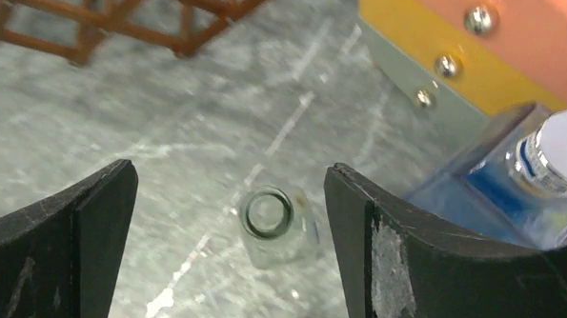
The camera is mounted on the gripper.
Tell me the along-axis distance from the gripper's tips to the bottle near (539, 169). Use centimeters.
1.3 centimeters
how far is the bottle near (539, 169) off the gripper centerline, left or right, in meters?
0.129 meters to the right
